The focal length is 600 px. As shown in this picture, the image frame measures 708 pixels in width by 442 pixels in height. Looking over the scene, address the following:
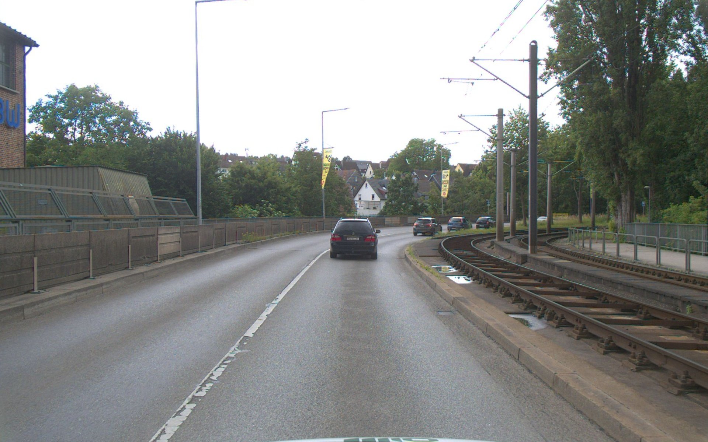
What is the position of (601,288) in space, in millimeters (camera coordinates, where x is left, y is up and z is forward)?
(-5090, -1426, 12547)

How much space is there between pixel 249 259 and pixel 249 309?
11.1 meters

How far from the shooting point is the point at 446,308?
34.3 ft

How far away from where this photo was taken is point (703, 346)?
616 centimetres

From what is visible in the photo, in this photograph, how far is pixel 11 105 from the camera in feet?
84.1

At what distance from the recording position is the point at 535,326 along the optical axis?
7929mm

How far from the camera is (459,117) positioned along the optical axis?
107 feet

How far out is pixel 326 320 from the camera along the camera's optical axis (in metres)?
9.02

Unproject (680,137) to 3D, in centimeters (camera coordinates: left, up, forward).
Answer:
(-1984, 473, 3685)

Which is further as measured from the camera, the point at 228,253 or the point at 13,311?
the point at 228,253

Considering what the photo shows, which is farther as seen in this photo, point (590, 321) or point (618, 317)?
point (618, 317)

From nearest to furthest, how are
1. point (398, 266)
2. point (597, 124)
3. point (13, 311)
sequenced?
point (13, 311), point (398, 266), point (597, 124)

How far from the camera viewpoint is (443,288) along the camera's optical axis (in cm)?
1241

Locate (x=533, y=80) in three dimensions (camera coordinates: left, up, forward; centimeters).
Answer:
(-593, 444, 2028)

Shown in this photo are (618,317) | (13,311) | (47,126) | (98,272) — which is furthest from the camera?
(47,126)

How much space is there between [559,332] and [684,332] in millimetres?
1620

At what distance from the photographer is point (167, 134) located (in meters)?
49.7

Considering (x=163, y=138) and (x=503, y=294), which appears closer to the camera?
(x=503, y=294)

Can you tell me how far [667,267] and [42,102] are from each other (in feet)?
159

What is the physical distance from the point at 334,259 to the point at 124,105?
113ft

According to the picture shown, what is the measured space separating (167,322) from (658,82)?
1722 inches

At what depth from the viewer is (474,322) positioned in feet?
29.4

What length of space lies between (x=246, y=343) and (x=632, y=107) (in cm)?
4068
